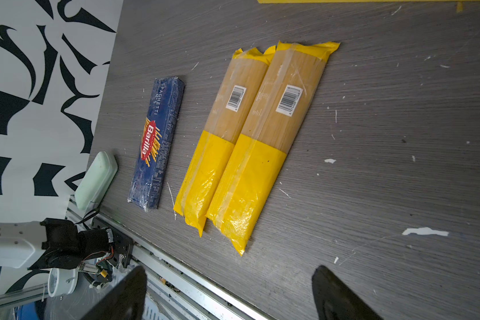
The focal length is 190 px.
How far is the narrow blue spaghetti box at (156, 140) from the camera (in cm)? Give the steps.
Physical size ≈ 26.8 cm
Edges: (141, 207), (171, 77)
Size in the image = √((171 - 141)² + (207 - 77)²) = 133 px
Depth = focal length · physical size / size in the image = 190 · 26.8 / 133 = 38.3 cm
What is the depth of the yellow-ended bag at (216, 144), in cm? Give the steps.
Physical size ≈ 31.2 cm
Edges: (186, 222), (256, 48)
Size in the image = √((256 - 186)² + (222 - 48)²) = 188 px
Depth = focal length · physical size / size in the image = 190 · 31.2 / 188 = 31.5 cm
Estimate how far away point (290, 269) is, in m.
0.26
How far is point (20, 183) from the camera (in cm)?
57.7
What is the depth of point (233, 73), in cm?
33.1
